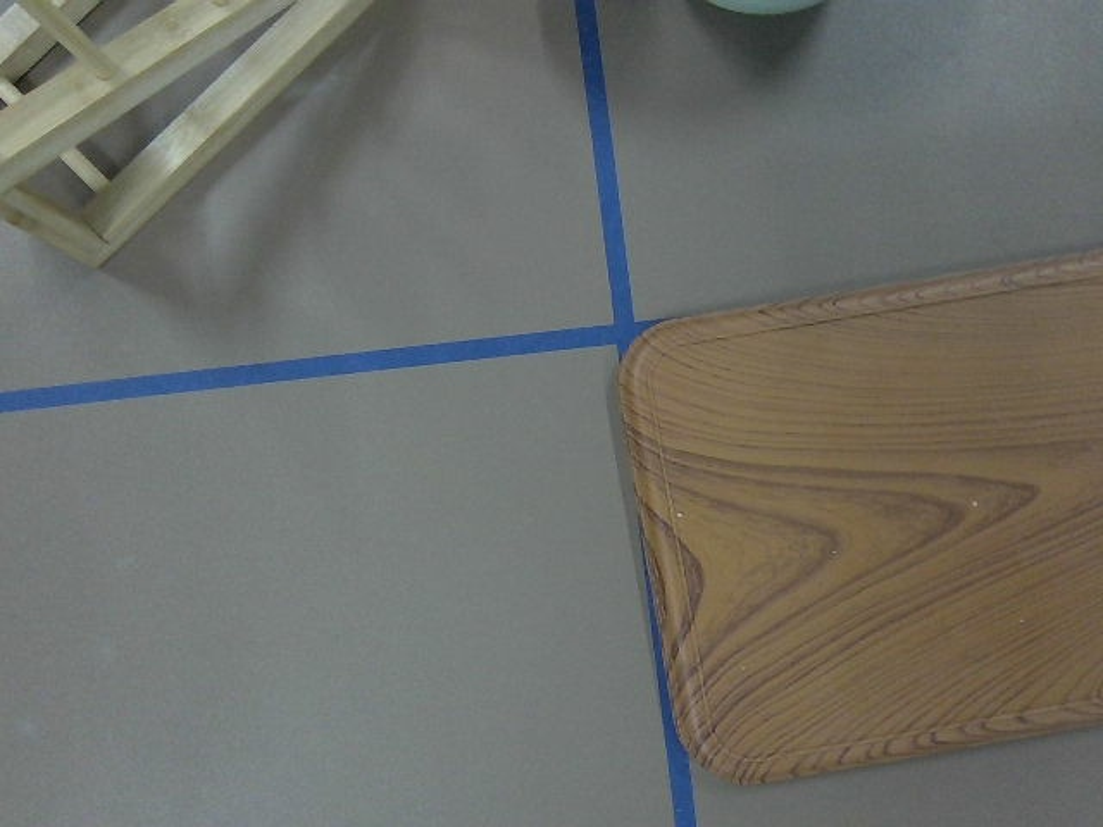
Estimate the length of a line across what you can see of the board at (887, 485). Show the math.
Real size: about 21.2 cm
Edge pixels: (856, 294), (931, 753)
Size in pixels = sqrt((931 - 856)^2 + (753 - 294)^2) = 465 px
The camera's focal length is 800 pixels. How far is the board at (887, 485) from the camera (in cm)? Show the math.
Depth = focal length * real size / size in pixels = 800 * 21.2 / 465 = 36.5 cm
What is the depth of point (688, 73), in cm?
40.1
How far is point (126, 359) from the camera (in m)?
0.390
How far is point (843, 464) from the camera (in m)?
0.372
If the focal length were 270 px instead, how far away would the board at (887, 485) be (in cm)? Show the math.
Depth = focal length * real size / size in pixels = 270 * 21.2 / 465 = 12.3 cm
